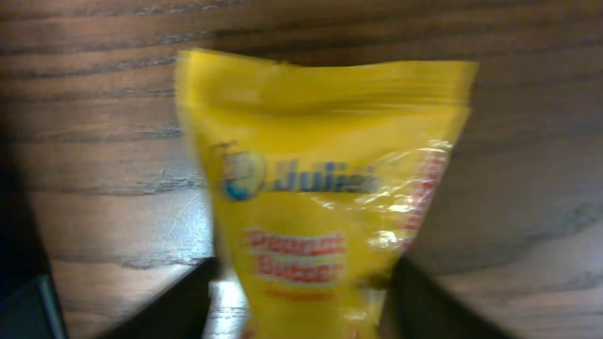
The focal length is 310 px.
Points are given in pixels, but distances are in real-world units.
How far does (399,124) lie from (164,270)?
8.5 centimetres

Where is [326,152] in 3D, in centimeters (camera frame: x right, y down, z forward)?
(0.6, -0.4, 6.9)

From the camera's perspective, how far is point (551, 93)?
78 millimetres

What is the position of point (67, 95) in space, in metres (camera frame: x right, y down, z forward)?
(-0.064, -0.020, 0.084)

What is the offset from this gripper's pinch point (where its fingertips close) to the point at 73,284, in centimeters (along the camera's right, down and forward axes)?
(-7.6, 0.5, 0.7)

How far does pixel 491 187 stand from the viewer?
0.283 feet

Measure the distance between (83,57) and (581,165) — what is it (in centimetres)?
13.9

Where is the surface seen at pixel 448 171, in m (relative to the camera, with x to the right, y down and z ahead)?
(0.042, 0.001, 0.085)

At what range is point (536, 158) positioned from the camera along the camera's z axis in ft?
0.27

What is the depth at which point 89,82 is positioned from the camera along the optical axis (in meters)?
0.08

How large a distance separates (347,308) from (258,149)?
4.6cm

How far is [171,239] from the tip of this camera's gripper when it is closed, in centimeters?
4.2

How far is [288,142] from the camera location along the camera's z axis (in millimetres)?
69

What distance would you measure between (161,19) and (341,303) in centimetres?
8.6

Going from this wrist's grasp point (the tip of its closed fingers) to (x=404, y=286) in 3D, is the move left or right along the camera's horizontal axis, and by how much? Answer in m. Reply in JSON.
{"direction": "right", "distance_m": 0.027}

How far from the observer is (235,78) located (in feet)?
0.24

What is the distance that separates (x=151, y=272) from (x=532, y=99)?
0.12 m

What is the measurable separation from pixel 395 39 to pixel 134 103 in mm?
71

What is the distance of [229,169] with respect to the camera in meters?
0.07

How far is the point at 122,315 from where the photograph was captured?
10.5 cm

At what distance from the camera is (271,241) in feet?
0.24
